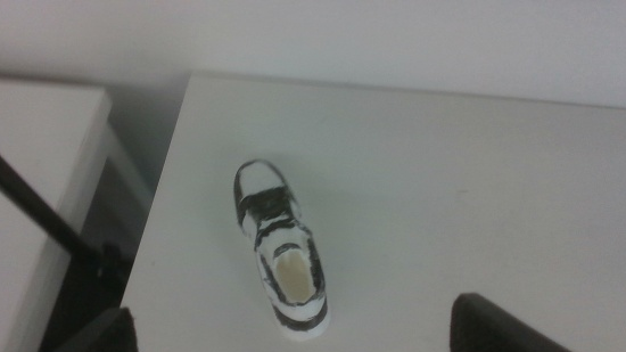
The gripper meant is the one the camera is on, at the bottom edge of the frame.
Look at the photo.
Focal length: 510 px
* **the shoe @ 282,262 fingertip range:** 28 cm.
